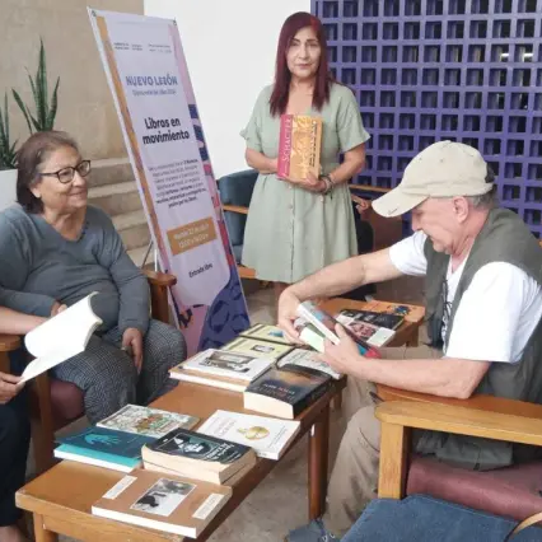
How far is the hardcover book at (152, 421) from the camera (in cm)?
168.8
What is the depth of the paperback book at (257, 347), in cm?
214.5
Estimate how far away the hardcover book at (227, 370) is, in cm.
195.7
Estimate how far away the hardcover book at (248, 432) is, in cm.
163.8
